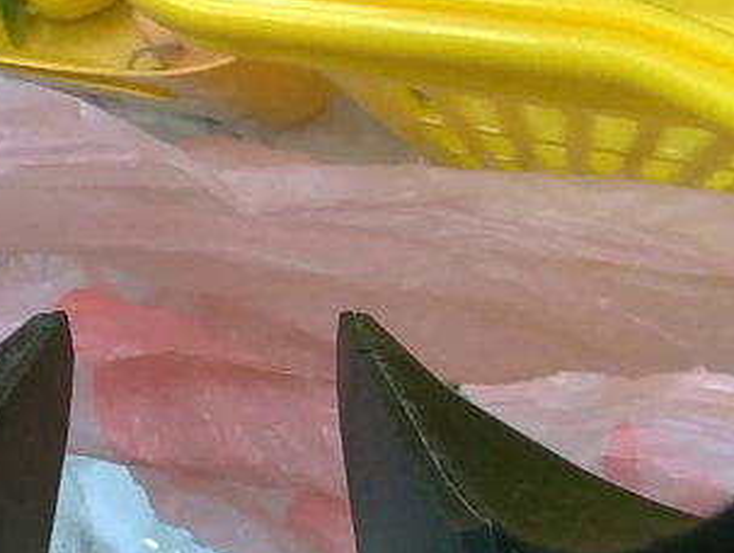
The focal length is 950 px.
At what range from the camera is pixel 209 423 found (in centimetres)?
19.4

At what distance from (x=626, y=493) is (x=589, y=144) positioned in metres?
0.164

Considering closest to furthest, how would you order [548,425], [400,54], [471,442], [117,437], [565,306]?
[471,442] → [400,54] → [117,437] → [548,425] → [565,306]

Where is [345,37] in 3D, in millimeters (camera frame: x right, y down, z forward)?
(-3, -34, 135)

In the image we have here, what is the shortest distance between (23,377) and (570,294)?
0.485 feet

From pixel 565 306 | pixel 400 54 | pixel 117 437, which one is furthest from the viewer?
pixel 565 306

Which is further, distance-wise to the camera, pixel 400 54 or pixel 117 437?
pixel 117 437

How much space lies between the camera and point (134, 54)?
39.2cm

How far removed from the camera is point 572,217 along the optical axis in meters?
0.229

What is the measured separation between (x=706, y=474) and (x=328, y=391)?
79 millimetres

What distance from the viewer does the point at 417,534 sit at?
3.51 inches

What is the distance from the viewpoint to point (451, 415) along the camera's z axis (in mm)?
104

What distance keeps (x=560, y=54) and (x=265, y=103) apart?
214 millimetres

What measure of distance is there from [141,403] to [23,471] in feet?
0.242

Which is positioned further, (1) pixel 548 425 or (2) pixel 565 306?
(2) pixel 565 306

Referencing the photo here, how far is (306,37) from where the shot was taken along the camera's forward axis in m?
0.137

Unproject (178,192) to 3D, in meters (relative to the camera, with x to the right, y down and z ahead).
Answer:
(-0.043, -0.019, 0.211)

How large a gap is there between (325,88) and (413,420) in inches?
10.54

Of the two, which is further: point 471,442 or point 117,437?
point 117,437

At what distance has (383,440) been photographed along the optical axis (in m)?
0.107

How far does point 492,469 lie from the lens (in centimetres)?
9.0

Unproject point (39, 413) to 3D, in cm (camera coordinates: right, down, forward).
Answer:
(-4.3, 1.8, 12.3)

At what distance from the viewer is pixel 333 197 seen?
22.3 cm
